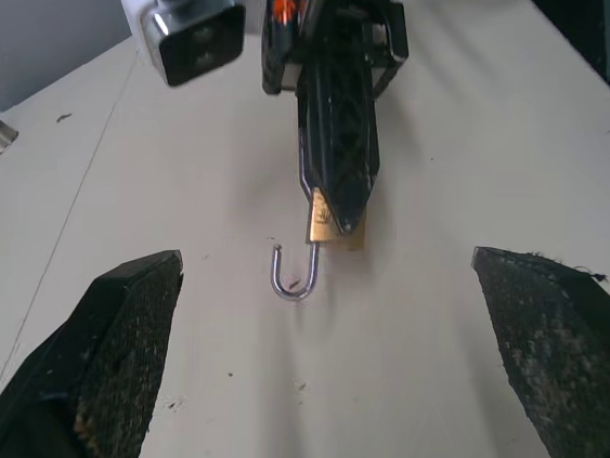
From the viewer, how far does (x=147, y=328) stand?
7.9 centimetres

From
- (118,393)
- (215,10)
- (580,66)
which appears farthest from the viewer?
(580,66)

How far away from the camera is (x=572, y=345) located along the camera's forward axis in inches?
2.70

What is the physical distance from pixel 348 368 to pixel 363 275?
0.041 meters

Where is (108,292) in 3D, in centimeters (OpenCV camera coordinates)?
(-3.3, 1.1, 7.1)

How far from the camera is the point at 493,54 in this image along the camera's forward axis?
0.242 m

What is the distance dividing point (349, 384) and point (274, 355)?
3.8 cm

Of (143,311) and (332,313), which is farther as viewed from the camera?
(332,313)

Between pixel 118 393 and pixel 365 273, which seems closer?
pixel 118 393

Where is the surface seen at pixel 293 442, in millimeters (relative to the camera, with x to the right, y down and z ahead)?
(-5, 82, 165)

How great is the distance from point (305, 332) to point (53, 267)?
229mm

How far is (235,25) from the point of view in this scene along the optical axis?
0.561 feet

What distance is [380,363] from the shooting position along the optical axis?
166mm

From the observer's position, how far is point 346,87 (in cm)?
16.7

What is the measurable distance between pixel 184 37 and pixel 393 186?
0.386 feet

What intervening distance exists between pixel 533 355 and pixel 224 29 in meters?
0.156

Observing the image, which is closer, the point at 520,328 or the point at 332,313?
the point at 520,328

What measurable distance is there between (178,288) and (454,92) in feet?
0.648

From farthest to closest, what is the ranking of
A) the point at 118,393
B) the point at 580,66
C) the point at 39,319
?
the point at 39,319 → the point at 580,66 → the point at 118,393

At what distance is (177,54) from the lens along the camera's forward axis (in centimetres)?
16.7

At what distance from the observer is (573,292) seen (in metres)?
0.071

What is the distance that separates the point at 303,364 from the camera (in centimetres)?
18.0

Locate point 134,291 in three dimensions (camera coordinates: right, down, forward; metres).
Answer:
(-0.029, 0.011, 0.073)
